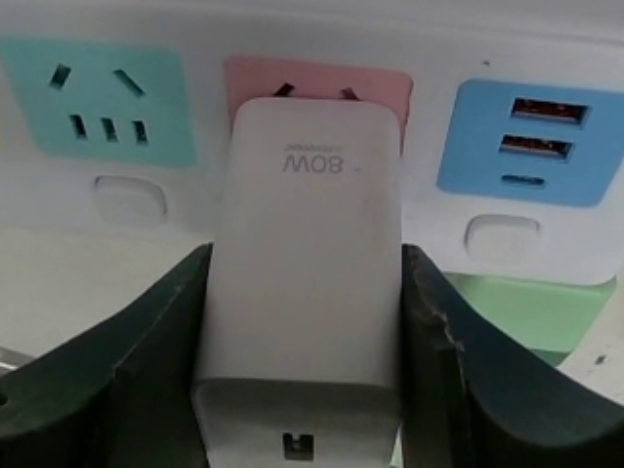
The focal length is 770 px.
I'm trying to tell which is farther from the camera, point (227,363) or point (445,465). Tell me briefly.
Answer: That would be point (227,363).
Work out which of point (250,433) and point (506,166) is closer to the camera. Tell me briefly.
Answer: Point (250,433) is nearer.
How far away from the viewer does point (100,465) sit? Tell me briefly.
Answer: Around 73 mm.
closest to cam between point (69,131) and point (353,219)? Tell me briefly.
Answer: The nearer one is point (353,219).
